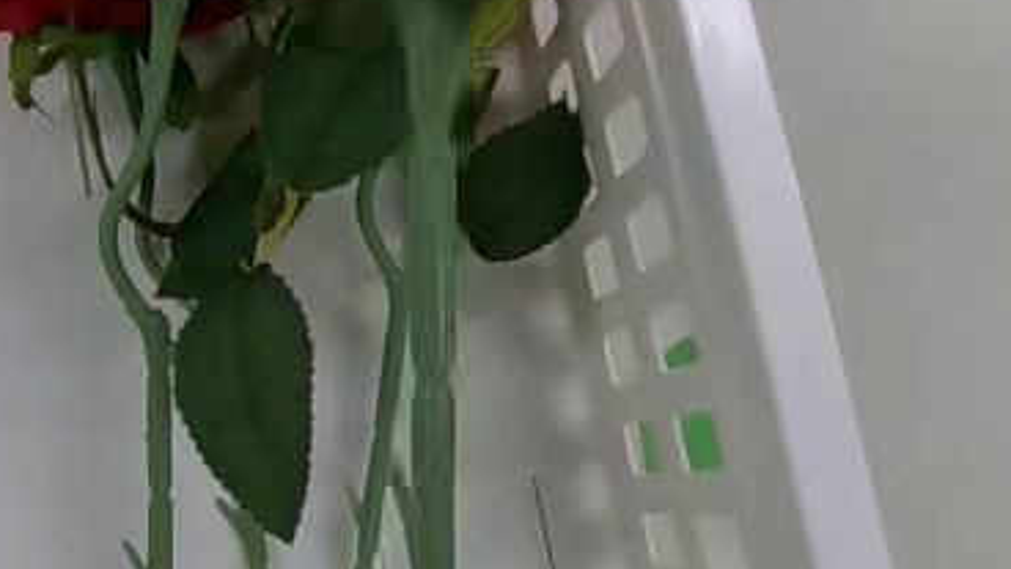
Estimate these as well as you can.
Question: If a printed copy of the photo were rotated by 180 degrees once, where would the broad green leaf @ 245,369 be, right or left?
Answer: right

Question: To slide the shallow white slotted plastic tray @ 671,526 away from the centre of the photo, which side of it should you push on, right or left?
Answer: left

